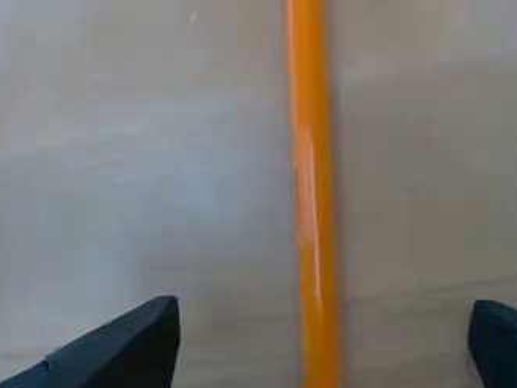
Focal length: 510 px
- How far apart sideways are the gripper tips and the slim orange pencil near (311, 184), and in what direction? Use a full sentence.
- Measured left/right from the fingertips, the slim orange pencil near (311, 184) sits 0.006 m to the left.
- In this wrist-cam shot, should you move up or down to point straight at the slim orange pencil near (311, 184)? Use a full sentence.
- To aim directly at the slim orange pencil near (311, 184), the end effector must shift, in its own camera frame, up.
